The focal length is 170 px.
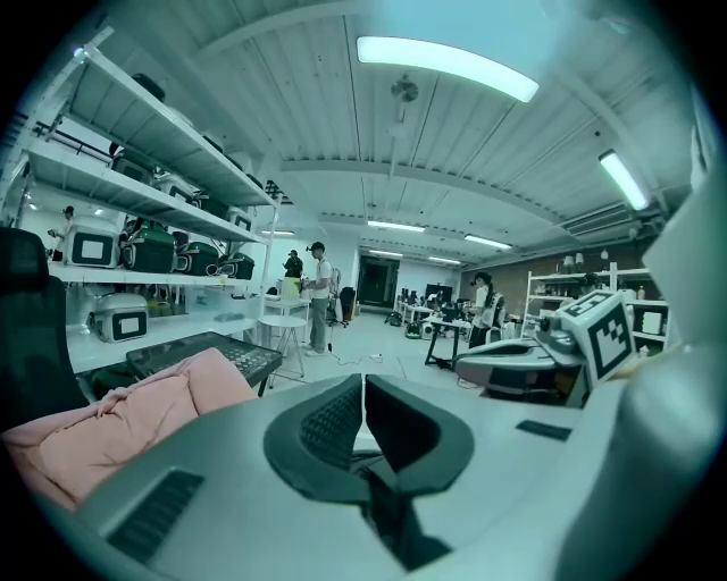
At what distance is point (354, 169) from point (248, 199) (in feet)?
4.970

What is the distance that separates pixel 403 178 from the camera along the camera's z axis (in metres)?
2.182

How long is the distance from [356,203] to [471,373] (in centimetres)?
393.8

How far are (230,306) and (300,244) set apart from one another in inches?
157.46

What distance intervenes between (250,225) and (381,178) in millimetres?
2121

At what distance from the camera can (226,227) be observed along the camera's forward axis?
41.79 inches

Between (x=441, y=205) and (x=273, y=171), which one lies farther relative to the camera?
(x=441, y=205)

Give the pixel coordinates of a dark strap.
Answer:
(389, 518)

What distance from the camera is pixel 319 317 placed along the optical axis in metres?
2.549

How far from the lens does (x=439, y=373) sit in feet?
7.700

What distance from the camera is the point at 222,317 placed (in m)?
1.381

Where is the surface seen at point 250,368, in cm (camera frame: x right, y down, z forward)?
(-54.2, 38.3, 70.0)

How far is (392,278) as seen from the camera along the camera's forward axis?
15.623ft

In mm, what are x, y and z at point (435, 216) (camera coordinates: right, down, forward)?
(1651, -1664, 3555)

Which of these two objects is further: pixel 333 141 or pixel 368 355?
pixel 368 355

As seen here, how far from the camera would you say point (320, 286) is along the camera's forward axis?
2431mm

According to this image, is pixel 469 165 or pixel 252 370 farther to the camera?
pixel 469 165

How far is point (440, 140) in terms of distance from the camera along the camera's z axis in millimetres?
1560
